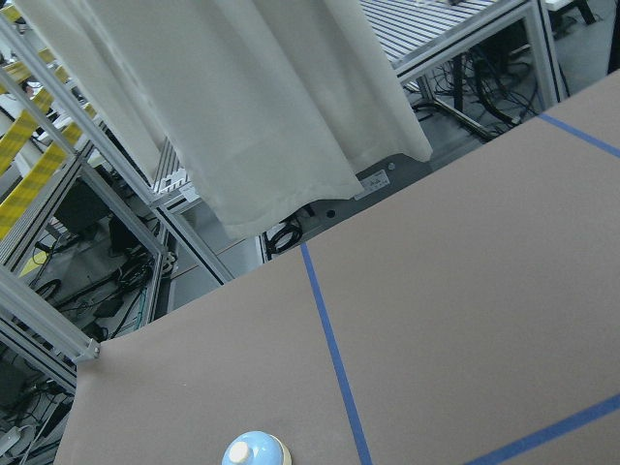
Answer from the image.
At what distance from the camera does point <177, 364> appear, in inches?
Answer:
25.2 in.
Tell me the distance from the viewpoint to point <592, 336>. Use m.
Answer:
0.379 m.
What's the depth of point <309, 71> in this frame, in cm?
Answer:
80.8 cm.
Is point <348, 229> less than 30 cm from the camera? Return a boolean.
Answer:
False
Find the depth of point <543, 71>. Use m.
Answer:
0.980 m.
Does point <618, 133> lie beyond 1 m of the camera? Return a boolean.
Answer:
False
